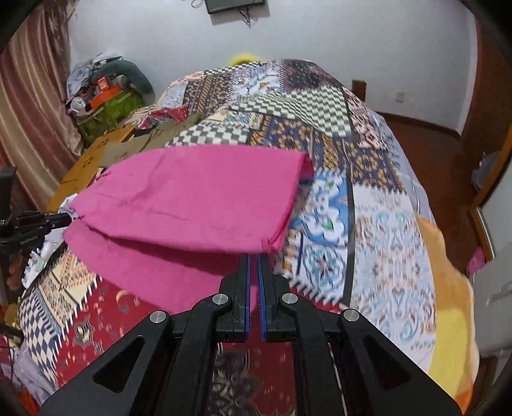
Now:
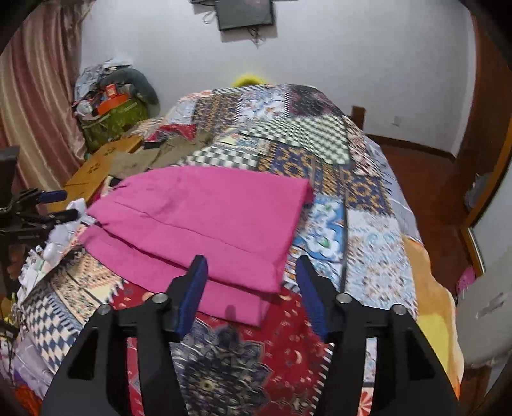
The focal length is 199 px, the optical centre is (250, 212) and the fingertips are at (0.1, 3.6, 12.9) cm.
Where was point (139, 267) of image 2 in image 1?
[115, 260]
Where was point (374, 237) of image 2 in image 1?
[384, 217]
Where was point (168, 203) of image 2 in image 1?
[148, 188]
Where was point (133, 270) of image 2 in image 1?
[108, 266]
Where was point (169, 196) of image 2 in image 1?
[150, 180]
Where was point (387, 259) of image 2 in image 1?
[401, 243]
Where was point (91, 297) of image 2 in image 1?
[69, 297]
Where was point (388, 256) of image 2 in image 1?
[401, 239]
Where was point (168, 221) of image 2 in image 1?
[147, 207]
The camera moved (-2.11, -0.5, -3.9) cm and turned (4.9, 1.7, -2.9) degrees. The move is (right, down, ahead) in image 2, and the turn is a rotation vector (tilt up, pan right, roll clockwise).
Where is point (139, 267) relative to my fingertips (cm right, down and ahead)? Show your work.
Same point in image 1: (115, 260)
Lens distortion: too large to triangulate
Depth ~ 18.9 cm
Right of the camera ~ -12.3 cm
Down from the camera ~ 6.1 cm
Offset = (right, down, depth) - fingertips = (-12.3, 6.1, 18.9) - (0.1, 3.6, 12.9) = (-12.4, 2.5, 6.0) cm
Between the fingers? no
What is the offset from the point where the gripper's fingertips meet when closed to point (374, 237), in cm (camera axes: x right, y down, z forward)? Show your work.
Same point in image 1: (384, 217)
Lens distortion: too large to triangulate
Depth ~ 25.8 cm
Right of the camera ~ 18.8 cm
Down from the camera ~ 3.8 cm
Offset = (right, down, depth) - fingertips = (18.8, 3.8, 25.8) - (0.1, 3.6, 12.9) = (18.7, 0.2, 12.9) cm
Between the fingers? no
